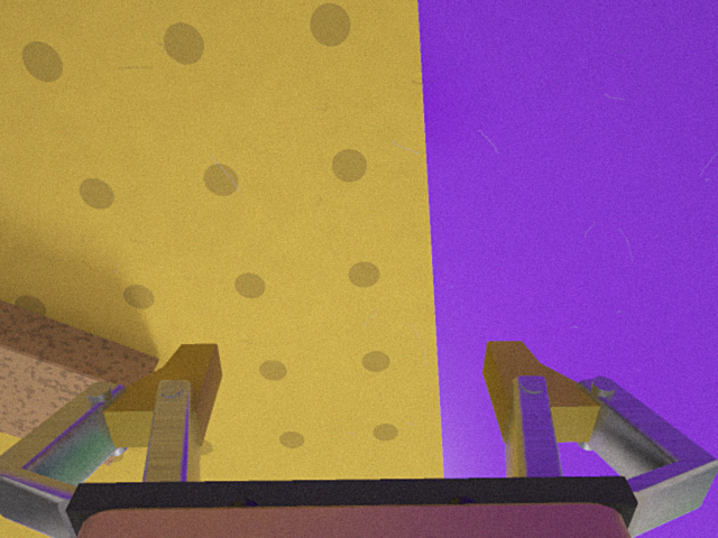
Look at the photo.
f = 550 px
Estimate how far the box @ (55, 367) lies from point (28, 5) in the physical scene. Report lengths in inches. About 5.0 in
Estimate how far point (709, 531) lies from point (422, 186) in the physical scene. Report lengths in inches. About 10.8 in
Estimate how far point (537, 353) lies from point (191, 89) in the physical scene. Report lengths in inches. About 6.8 in
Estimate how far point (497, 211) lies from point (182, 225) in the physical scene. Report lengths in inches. About 4.6 in
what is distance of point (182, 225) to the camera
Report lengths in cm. About 20.5 cm
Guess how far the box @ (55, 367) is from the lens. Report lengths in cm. About 21.3 cm
